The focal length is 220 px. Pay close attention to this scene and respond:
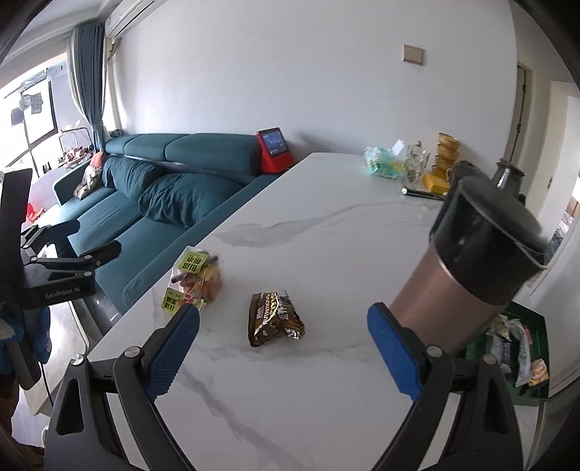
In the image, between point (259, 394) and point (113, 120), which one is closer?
point (259, 394)

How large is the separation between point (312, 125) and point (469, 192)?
95.7cm

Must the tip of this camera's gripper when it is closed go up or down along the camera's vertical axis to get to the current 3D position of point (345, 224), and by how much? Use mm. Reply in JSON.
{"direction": "up", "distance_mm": 75}

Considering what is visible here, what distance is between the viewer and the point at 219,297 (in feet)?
1.140

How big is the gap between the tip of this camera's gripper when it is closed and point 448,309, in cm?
18.4

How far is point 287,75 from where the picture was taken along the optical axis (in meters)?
0.849

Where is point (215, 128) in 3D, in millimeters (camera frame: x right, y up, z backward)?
(-439, 730, -1253)

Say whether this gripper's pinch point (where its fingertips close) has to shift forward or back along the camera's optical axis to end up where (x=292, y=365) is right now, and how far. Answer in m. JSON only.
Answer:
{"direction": "forward", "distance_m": 0.135}

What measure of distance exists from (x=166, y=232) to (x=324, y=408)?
1095 millimetres

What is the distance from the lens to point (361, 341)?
0.287 m

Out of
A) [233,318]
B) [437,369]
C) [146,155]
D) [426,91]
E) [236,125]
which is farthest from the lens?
[146,155]

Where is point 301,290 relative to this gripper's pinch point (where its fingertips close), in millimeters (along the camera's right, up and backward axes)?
(28, -44, -232)

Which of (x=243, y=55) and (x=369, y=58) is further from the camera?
(x=243, y=55)

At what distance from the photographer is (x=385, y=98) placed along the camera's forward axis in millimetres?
711

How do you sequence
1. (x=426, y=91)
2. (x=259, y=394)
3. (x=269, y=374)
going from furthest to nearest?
(x=426, y=91) > (x=269, y=374) > (x=259, y=394)

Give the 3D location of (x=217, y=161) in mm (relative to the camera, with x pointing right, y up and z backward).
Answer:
(-334, 402, -1032)

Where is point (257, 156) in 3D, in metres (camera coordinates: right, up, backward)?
(-0.119, 0.378, -0.938)

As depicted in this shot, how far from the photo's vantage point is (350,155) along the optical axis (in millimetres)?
850

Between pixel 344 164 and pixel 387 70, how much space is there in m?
0.472

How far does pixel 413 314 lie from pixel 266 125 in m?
1.131

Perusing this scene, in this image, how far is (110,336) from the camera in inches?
10.49

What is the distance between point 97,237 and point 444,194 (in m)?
1.794

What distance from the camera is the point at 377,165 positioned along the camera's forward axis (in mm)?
670

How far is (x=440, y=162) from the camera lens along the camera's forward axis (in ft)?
2.196

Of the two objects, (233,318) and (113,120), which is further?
(113,120)

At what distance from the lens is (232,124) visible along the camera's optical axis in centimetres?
117.7

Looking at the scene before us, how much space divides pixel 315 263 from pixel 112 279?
3.195 feet
